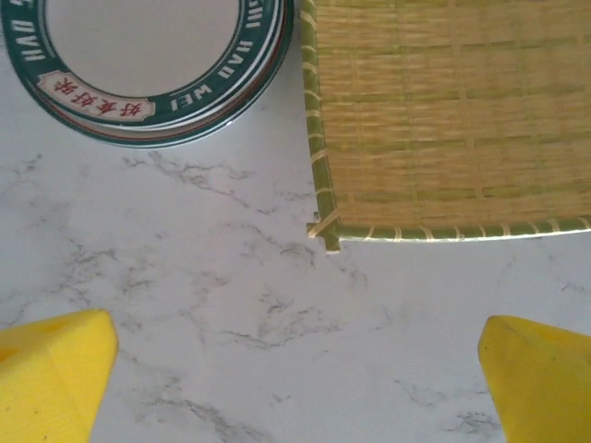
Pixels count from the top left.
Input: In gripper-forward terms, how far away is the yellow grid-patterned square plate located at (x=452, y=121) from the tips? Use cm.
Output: About 18.4 cm along the axis.
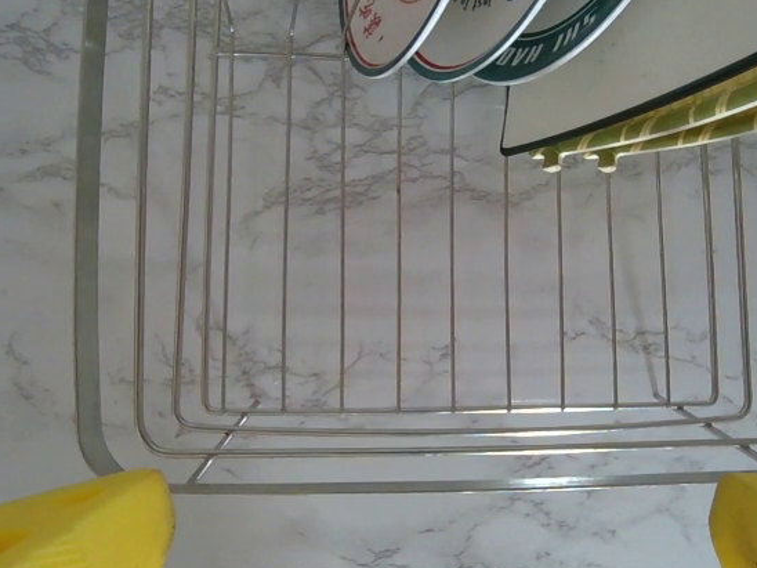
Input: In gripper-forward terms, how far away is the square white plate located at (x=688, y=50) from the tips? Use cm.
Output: About 16.4 cm along the axis.
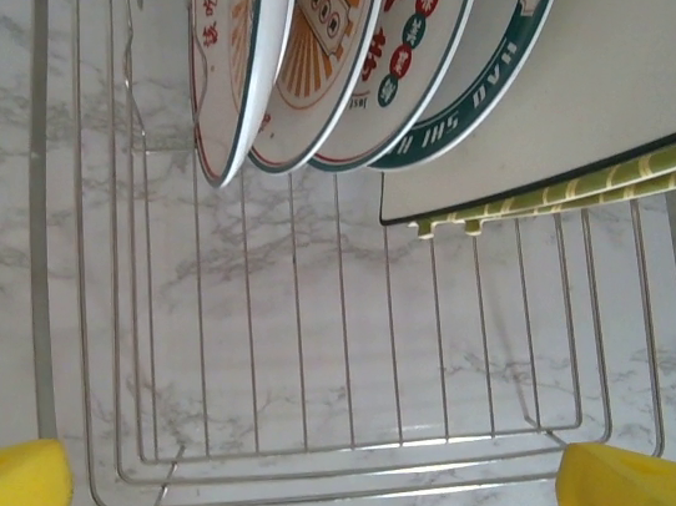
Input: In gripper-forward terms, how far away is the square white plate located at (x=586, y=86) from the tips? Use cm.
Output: About 15.3 cm along the axis.
